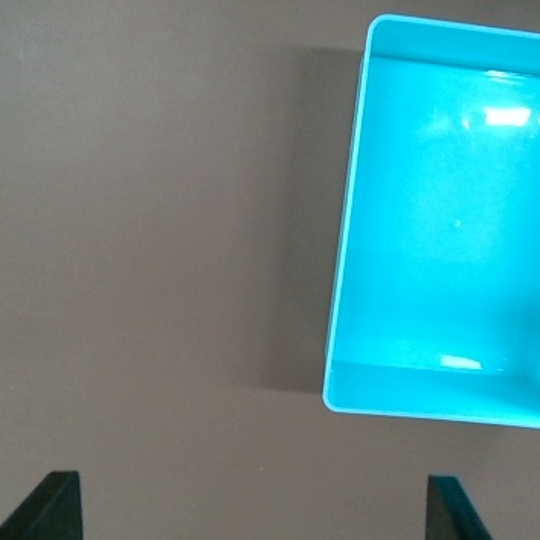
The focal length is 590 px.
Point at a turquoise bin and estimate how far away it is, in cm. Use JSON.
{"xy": [502, 142], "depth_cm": 56.4}
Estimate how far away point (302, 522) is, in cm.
63.2
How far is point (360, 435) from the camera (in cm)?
61.6
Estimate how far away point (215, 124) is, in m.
0.554
